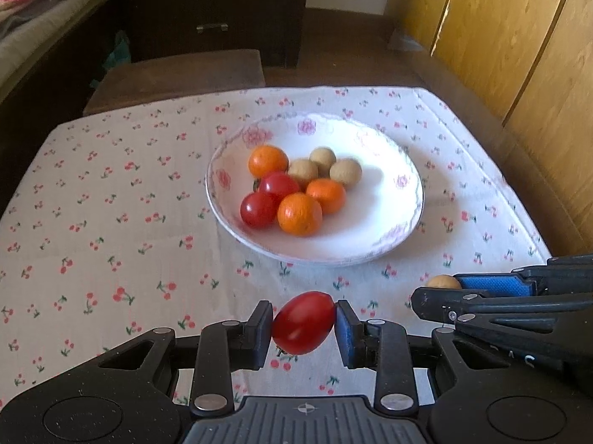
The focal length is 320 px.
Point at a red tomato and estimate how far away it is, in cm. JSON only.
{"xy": [303, 322], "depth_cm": 14.1}
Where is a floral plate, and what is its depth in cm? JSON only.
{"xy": [391, 242], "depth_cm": 22.9}
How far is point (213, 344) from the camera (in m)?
0.089
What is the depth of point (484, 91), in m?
0.744
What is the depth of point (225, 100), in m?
0.377
